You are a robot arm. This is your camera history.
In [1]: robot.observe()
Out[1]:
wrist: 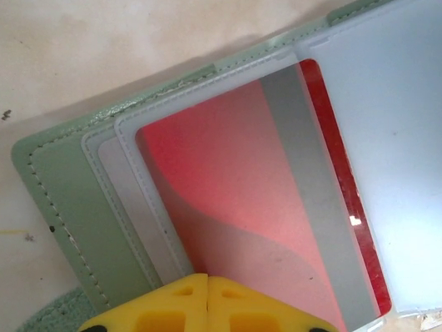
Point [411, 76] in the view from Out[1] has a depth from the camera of 10.0 centimetres.
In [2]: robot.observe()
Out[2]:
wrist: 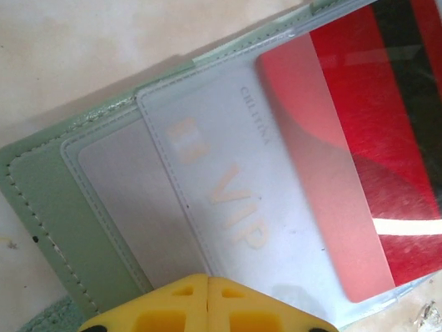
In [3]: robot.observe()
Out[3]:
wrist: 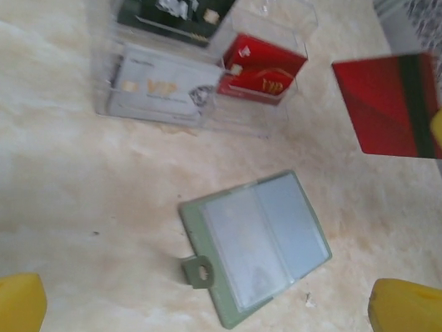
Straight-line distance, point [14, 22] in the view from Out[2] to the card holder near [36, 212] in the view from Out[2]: 4.7 centimetres.
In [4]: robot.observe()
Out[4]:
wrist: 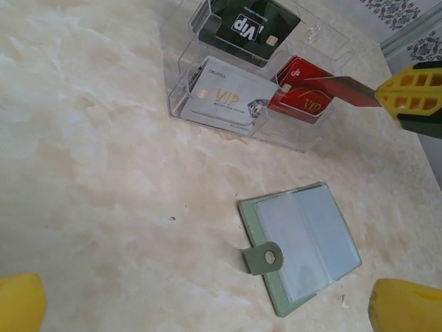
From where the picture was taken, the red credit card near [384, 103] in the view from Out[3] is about 20.3 centimetres away.
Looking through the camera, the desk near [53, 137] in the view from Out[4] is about 21.6 centimetres away.
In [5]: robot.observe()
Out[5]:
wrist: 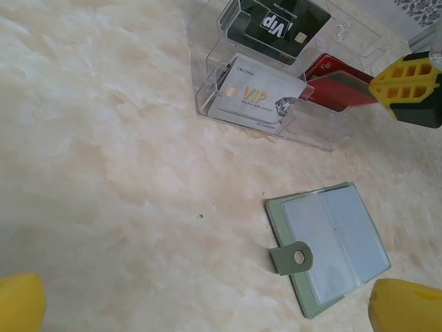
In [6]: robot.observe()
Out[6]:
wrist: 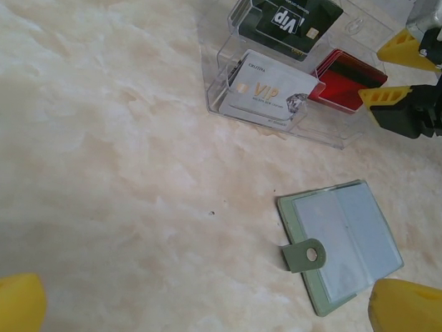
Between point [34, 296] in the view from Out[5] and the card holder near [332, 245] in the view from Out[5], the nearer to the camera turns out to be point [34, 296] in the view from Out[5].
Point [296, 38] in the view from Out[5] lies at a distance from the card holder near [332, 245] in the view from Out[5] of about 20.0 centimetres.
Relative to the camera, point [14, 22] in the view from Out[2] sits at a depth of 7.9 centimetres.
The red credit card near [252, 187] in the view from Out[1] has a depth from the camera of 9.2 centimetres.
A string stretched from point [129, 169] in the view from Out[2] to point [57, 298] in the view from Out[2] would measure 4.0 centimetres.
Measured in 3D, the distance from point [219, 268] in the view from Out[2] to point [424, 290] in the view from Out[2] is 8.8 centimetres.
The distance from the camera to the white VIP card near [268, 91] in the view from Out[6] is 30.3 centimetres.
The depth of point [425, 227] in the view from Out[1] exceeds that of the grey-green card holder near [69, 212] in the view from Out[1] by 2.5 centimetres.
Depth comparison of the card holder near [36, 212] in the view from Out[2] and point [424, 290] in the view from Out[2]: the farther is point [424, 290] in the view from Out[2].
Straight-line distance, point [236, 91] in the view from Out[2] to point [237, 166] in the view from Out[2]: 2.1 centimetres.
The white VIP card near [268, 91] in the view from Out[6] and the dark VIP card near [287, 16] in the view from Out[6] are 6.5 centimetres apart.
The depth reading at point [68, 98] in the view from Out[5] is 22.4 centimetres.
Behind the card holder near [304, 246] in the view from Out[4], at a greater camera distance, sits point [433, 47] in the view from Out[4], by 52.3 centimetres.
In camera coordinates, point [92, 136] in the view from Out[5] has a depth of 22.3 centimetres.
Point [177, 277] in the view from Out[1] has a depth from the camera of 9.0 centimetres.
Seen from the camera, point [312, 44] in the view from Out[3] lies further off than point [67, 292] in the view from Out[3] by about 33.1 centimetres.
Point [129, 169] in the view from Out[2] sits 8.4 centimetres from the camera.
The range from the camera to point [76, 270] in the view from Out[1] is 8.5 centimetres.
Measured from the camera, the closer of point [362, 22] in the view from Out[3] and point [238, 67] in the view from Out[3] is point [238, 67] in the view from Out[3].
